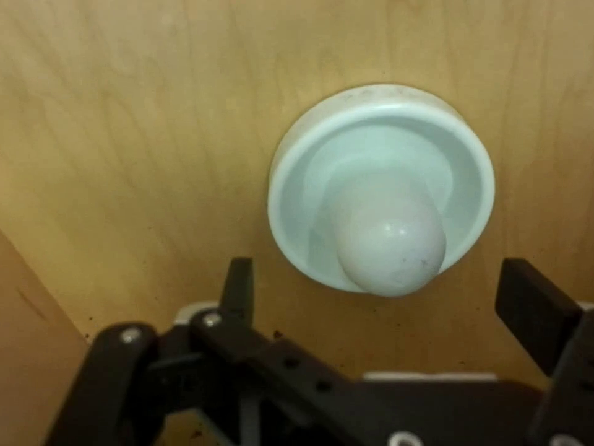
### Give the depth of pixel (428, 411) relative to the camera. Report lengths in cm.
8.6 centimeters.

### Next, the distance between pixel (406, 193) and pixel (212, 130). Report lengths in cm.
9.0 centimeters.

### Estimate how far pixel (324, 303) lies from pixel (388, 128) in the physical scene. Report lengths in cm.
11.8 centimeters.

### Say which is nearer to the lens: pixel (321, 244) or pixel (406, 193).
Pixel (406, 193).

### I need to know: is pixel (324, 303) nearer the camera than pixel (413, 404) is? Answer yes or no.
No.

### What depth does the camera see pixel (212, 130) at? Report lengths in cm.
20.5 centimeters.

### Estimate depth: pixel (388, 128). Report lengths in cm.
19.1 centimeters.

